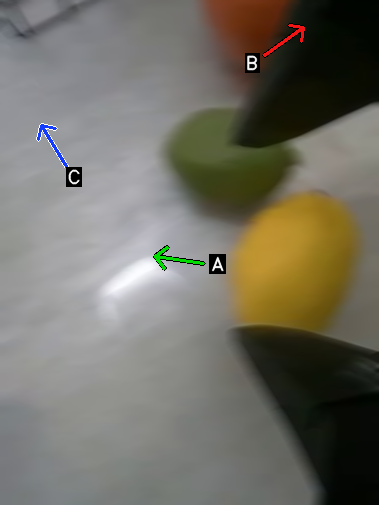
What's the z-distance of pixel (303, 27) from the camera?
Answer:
Its depth is about 6.5 cm.
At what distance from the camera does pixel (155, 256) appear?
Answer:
18.9 cm.
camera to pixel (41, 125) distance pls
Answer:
Around 21.0 cm.
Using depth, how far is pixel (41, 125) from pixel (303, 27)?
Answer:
Just about 18.7 cm.
